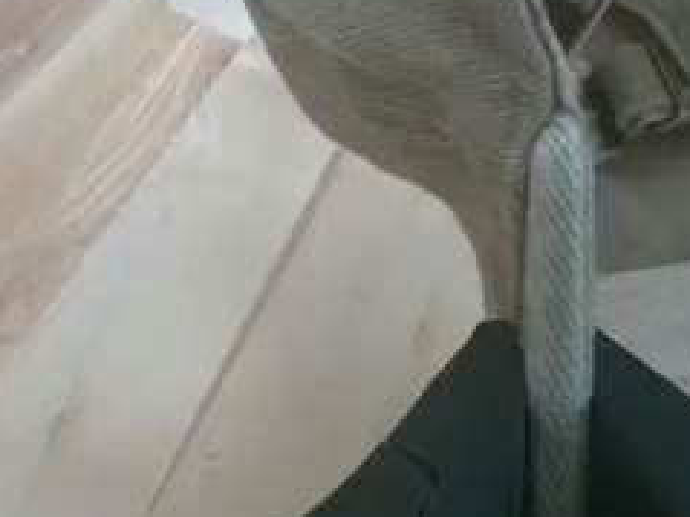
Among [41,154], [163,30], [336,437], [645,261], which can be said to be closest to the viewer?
[645,261]

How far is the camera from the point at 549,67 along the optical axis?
0.092m

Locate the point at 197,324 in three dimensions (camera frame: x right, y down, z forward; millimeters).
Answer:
(-36, 17, 246)

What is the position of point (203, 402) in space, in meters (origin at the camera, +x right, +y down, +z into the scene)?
(-0.033, 0.034, 0.232)

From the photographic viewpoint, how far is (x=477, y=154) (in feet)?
0.330

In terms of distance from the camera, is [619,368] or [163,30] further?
[163,30]

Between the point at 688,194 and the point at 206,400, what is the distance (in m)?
0.131

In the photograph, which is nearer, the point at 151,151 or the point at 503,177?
the point at 503,177

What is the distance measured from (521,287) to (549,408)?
0.013 metres

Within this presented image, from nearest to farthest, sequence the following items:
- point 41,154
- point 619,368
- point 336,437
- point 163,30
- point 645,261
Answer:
point 619,368 → point 645,261 → point 336,437 → point 41,154 → point 163,30

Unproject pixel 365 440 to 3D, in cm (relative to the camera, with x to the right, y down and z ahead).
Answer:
(0.6, 4.5, 23.9)

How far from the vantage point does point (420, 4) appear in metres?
0.097

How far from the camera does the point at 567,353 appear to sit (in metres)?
0.087

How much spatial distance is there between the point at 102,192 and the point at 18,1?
0.262 feet

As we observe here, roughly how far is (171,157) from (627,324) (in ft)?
0.570

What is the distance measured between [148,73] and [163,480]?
136mm

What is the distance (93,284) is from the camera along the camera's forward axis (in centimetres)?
24.4

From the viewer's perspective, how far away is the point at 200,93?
0.982 feet

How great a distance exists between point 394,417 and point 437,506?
183 mm

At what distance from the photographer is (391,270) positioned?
278 millimetres

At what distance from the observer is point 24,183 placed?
0.841 feet

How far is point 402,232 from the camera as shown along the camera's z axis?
0.948 ft

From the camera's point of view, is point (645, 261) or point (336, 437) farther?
point (336, 437)
